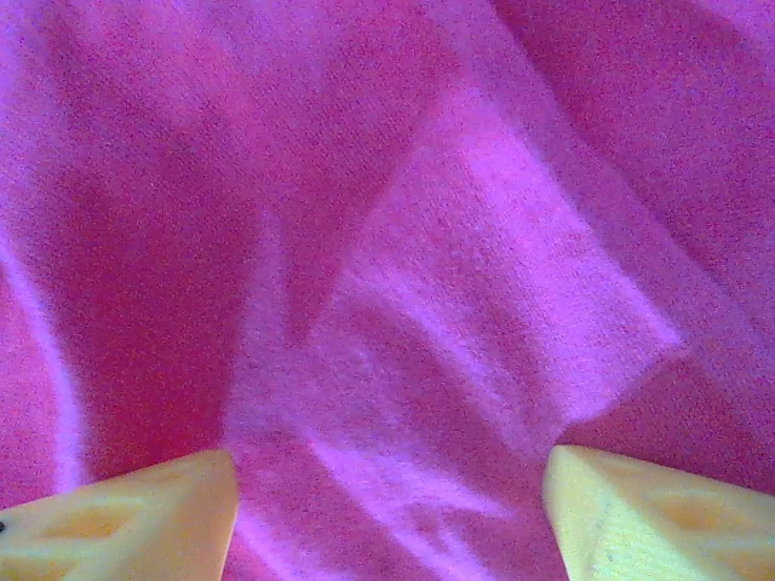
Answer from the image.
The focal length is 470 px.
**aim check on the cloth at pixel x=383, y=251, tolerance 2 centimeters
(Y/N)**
N

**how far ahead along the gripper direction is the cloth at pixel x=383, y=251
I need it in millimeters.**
8 millimeters

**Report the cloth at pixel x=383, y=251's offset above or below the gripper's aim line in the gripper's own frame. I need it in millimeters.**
43 millimeters up

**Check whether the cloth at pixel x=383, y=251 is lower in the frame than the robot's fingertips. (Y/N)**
N

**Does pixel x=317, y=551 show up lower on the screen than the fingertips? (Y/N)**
Y

